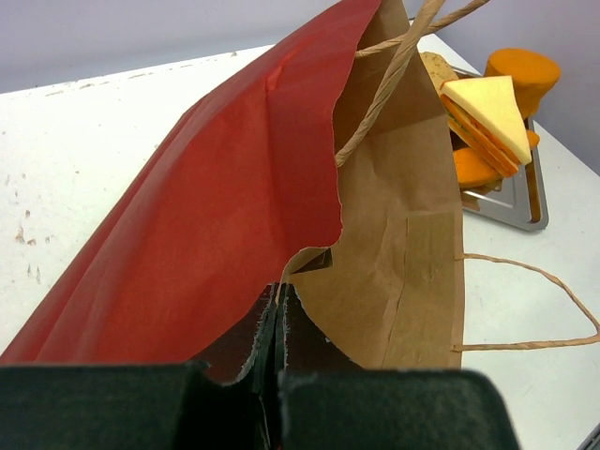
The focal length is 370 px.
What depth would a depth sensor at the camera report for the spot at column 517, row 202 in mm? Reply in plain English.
It's 540 mm away.
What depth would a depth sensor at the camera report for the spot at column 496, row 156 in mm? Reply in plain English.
It's 501 mm away.
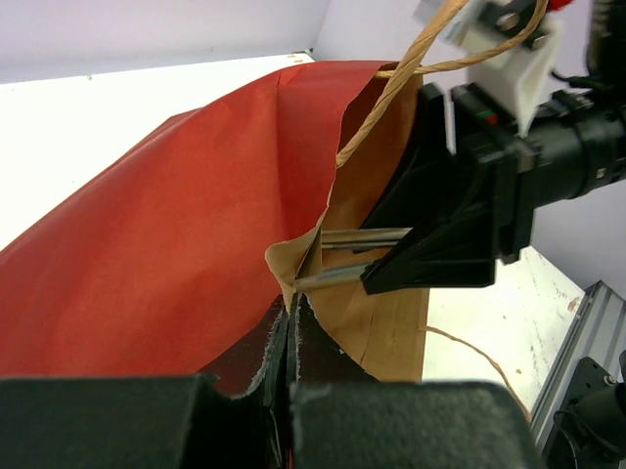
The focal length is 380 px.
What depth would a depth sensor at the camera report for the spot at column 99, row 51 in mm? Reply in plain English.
It's 544 mm away.
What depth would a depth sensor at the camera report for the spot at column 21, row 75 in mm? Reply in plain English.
It's 487 mm away.
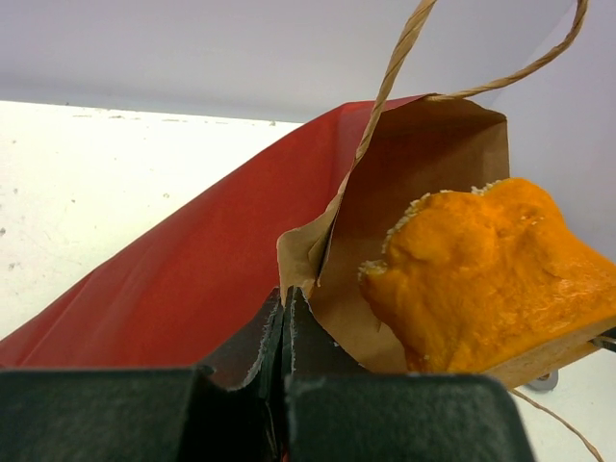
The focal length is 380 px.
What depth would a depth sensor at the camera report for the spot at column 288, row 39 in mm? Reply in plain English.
It's 546 mm away.
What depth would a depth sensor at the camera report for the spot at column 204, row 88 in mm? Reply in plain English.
It's 567 mm away.
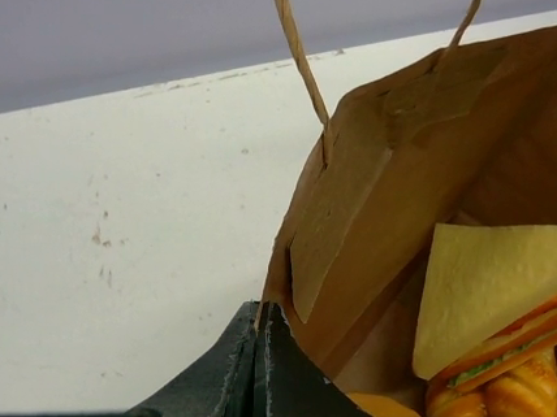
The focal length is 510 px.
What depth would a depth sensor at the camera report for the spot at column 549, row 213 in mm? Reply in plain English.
It's 311 mm away.
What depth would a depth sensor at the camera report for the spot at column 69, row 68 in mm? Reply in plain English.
It's 638 mm away.
